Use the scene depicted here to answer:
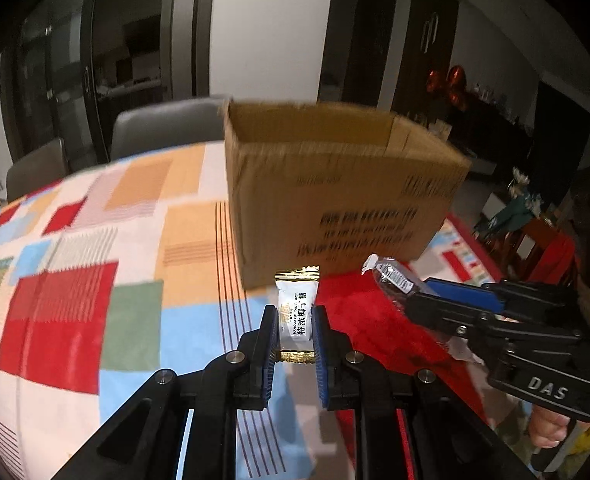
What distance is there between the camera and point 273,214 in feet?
0.559

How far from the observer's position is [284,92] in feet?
3.673

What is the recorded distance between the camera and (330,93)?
293.7cm

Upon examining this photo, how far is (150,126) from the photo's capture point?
19.58 inches

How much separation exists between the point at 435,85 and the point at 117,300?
2.798m

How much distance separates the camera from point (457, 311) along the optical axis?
0.315 ft

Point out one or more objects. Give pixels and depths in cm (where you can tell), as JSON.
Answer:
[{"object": "table", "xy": [85, 260]}, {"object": "tall cardboard box", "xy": [336, 206], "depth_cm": 18.1}]

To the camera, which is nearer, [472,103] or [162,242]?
[162,242]

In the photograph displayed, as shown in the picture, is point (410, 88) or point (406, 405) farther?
point (410, 88)

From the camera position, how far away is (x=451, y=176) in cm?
18.7

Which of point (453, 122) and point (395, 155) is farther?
point (453, 122)

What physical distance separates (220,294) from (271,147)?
15.8cm

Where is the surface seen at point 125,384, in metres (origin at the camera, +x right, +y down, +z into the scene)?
(-0.154, 0.128, 0.143)

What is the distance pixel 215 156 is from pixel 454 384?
1.801 feet

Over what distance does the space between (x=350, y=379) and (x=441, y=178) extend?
7.77 inches

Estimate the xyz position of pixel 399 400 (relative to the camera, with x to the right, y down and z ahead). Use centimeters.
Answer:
(3.5, 5.2, 6.0)

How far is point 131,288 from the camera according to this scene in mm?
218

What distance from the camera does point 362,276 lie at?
26.4cm
